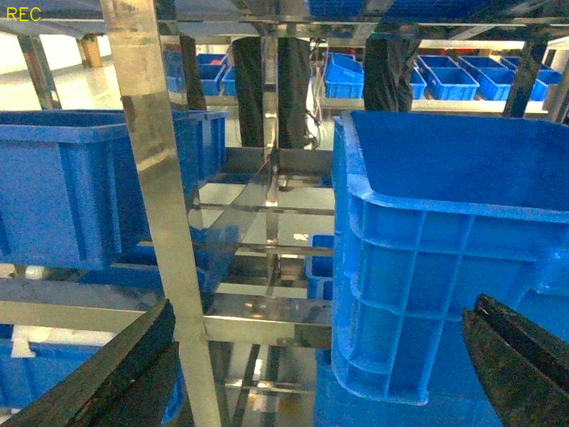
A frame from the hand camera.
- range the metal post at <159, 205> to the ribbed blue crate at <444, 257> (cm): 23.7
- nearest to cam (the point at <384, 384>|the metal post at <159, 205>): point at <384, 384>
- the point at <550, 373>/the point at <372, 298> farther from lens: point at <372, 298>
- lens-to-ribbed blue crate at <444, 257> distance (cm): 22.0
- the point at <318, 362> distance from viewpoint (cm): 62.8
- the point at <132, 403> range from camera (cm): 7.8
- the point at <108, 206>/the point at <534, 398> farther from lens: point at <108, 206>
